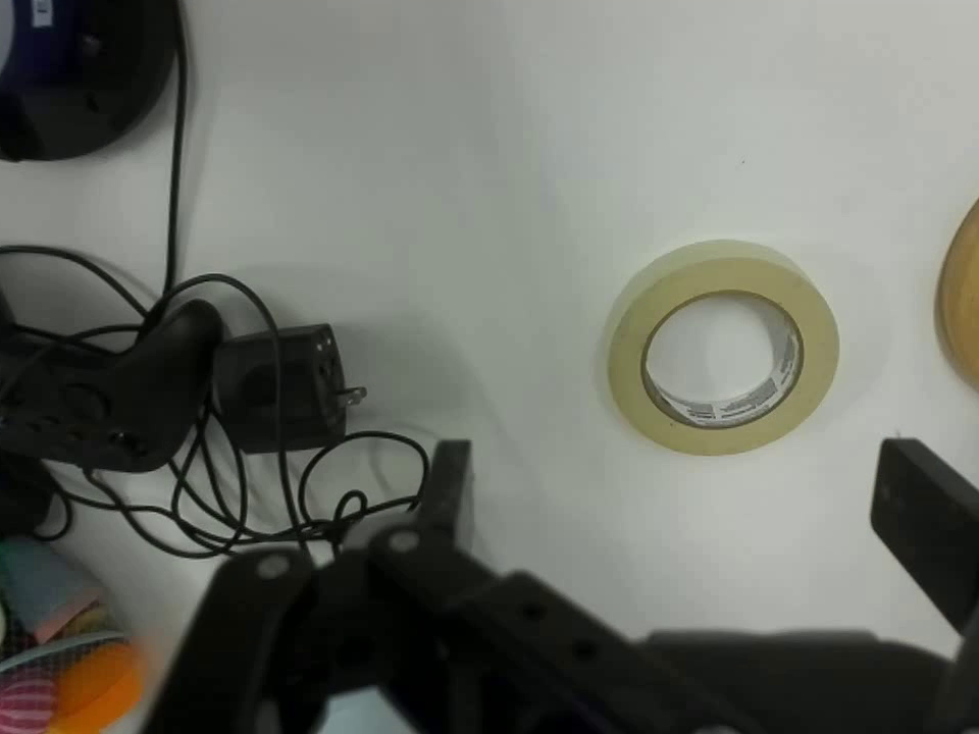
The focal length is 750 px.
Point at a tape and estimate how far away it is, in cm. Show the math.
Pixel: (724, 266)
Edges: (609, 348), (838, 348)
Size in the image = 838 - 609 = 229 px
True size ≈ 11.6 cm
Distance from the camera = focal length * true size / size in the image = 750 * 11.6 / 229 = 38.0 cm
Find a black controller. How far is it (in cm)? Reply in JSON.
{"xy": [99, 409], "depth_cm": 38.3}
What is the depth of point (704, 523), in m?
0.47
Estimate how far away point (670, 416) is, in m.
0.41
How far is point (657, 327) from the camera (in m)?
0.38
